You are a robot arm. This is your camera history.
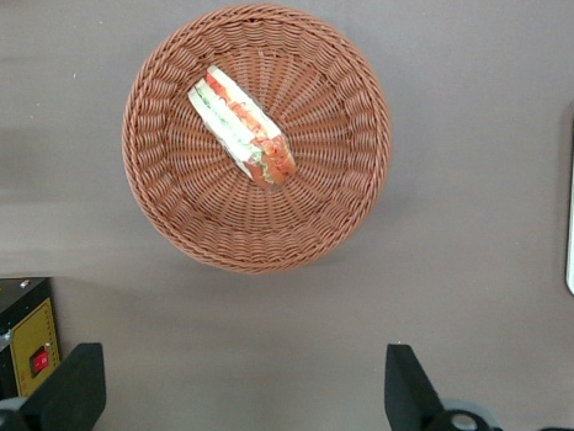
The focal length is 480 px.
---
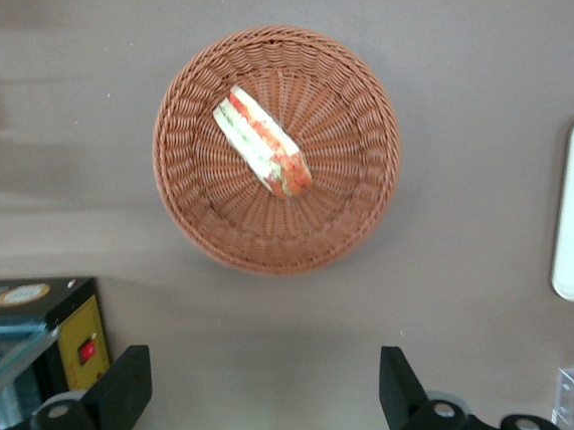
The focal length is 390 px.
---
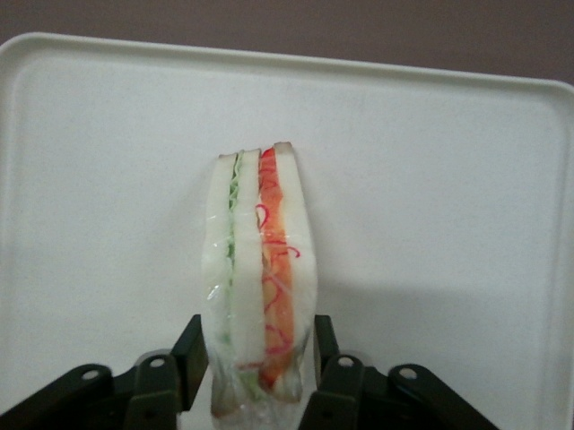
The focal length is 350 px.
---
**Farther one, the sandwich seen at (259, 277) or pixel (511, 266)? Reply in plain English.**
Of the sandwich seen at (259, 277) and pixel (511, 266), the one with the larger depth is pixel (511, 266).

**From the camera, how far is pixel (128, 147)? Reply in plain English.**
Pixel (128, 147) lies at roughly 22.0 cm from the camera.

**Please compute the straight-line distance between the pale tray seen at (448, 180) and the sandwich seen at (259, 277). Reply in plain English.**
The straight-line distance between the pale tray seen at (448, 180) and the sandwich seen at (259, 277) is 14.6 cm.

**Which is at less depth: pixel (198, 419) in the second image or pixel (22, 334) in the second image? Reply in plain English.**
Pixel (198, 419) in the second image and pixel (22, 334) in the second image differ in depth, and the closer of them is pixel (22, 334) in the second image.

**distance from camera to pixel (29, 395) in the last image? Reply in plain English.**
The distance from the camera to pixel (29, 395) in the last image is 22.1 cm.

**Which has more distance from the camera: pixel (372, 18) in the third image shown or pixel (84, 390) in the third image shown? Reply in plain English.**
For pixel (84, 390) in the third image shown versus pixel (372, 18) in the third image shown, the deeper object is pixel (372, 18) in the third image shown.

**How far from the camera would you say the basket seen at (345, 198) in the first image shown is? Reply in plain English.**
The basket seen at (345, 198) in the first image shown is at a depth of 55.8 cm.

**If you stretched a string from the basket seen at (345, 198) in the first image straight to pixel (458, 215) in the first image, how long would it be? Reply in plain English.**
The basket seen at (345, 198) in the first image and pixel (458, 215) in the first image sit about 15.3 cm from each other.

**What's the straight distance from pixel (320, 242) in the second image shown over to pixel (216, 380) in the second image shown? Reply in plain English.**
The vector from pixel (320, 242) in the second image shown to pixel (216, 380) in the second image shown has a length of 28.6 cm.

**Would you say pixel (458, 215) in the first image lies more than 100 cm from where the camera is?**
no

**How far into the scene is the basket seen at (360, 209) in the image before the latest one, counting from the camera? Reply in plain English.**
Seen from the camera, the basket seen at (360, 209) in the image before the latest one lies at a depth of 49.7 cm.

